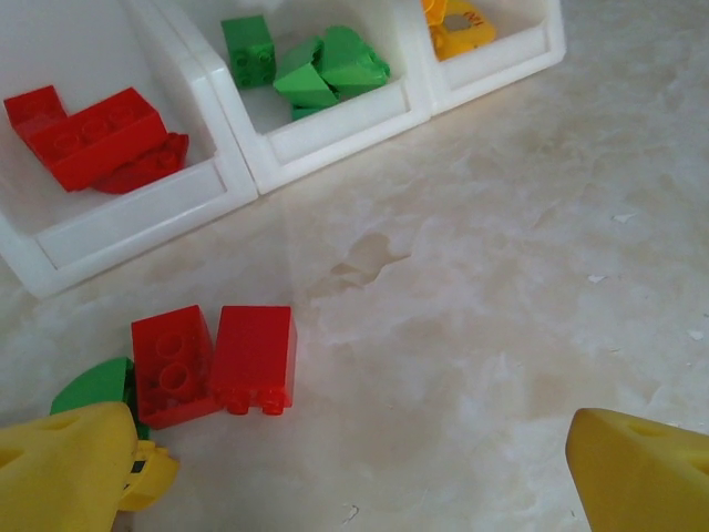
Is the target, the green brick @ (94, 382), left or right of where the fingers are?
left
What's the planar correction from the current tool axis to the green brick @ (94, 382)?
left by 0.107 meters and down by 0.050 meters
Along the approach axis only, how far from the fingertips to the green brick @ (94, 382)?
0.072 meters
